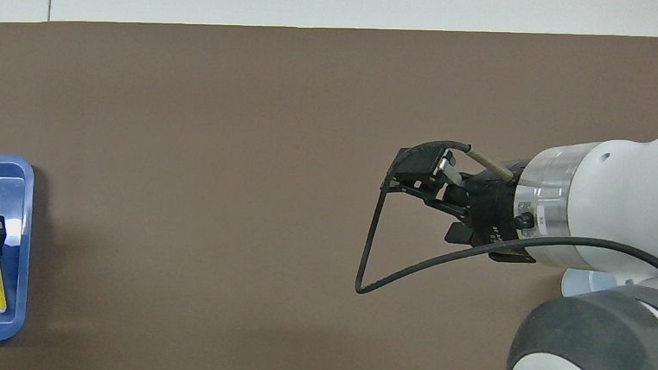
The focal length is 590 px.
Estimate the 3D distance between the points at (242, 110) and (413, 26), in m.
0.302
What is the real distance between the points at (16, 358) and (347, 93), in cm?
63.0
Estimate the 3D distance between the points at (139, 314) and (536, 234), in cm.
61.0
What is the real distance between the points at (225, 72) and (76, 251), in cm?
35.8
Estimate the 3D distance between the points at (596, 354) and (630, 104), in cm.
78.8
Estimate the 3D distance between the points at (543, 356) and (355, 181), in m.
0.608
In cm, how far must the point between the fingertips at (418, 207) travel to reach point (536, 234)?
19.4
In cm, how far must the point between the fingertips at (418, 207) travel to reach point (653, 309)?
30.1
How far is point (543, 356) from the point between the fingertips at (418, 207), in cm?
30.2
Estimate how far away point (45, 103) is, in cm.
90.4
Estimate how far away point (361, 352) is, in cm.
86.1
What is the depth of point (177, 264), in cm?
88.4
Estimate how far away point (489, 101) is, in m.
0.925
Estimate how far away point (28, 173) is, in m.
0.872
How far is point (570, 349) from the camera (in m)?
0.301
